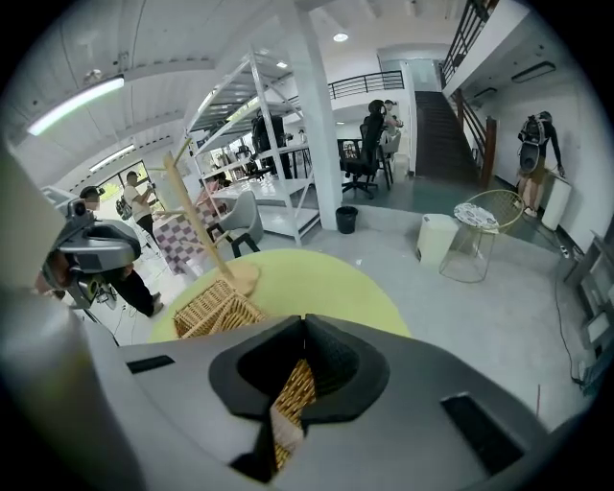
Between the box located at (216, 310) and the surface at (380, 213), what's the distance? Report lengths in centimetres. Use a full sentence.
Measured point to point, the box located at (216, 310) and the surface at (380, 213) are 166.9 centimetres apart.
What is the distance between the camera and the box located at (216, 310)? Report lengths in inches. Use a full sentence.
From the viewpoint of this photo, the box located at (216, 310) is 7.8 inches away.
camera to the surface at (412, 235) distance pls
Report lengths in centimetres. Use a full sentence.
The estimated depth of the surface at (412, 235) from the camera is 138.5 centimetres.
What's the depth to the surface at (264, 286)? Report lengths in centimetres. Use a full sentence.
The distance from the camera to the surface at (264, 286) is 33.9 centimetres.
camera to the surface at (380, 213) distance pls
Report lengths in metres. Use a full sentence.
The surface at (380, 213) appears at a camera distance of 1.482 metres.
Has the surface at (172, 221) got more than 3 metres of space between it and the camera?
No
